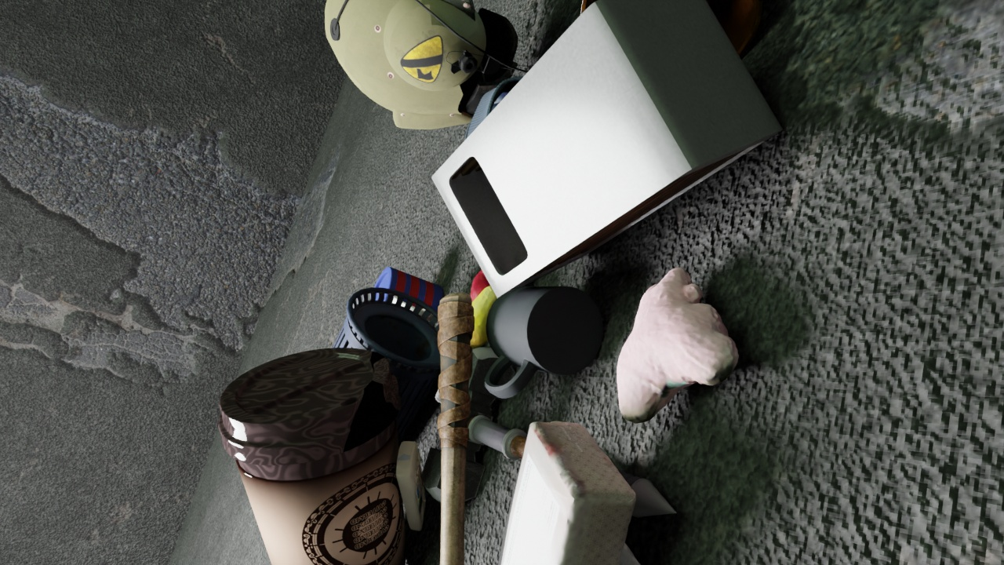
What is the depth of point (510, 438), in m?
0.558
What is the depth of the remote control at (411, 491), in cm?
72.4
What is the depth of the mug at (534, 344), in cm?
60.1
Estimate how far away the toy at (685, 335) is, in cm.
47.0
